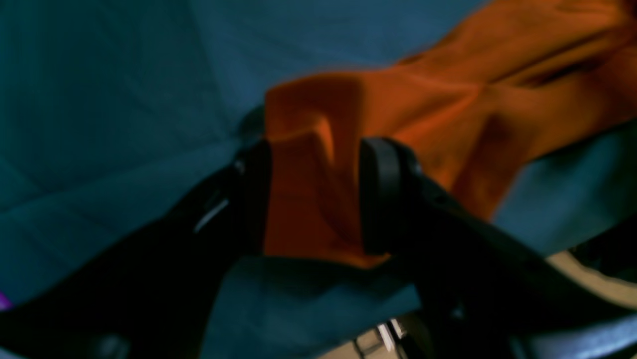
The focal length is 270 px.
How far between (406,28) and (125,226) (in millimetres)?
254

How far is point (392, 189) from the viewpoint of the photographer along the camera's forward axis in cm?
8.5

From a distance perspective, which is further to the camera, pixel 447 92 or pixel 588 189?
pixel 588 189

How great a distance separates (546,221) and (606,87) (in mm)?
115

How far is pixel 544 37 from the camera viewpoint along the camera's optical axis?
0.635 feet

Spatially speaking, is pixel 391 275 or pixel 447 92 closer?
pixel 447 92

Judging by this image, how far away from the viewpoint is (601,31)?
20.0 cm

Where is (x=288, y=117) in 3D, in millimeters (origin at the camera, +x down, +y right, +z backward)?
(-43, -23, -181)

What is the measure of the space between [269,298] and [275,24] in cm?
20.2

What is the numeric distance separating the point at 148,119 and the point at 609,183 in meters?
0.362

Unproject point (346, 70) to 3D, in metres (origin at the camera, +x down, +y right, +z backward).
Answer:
(-0.084, 0.017, -0.202)

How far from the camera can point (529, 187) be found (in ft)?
0.687

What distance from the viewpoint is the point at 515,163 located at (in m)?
0.181

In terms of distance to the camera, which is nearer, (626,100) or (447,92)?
(447,92)

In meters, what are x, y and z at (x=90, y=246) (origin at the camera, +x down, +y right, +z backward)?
(0.047, -0.169, -0.194)

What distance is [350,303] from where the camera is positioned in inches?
7.98

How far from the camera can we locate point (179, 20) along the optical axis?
7.74 inches

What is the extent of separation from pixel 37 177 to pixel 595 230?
0.429 metres

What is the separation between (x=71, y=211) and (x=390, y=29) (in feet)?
0.885

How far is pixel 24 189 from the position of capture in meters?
0.192

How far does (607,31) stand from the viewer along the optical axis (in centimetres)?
20.2
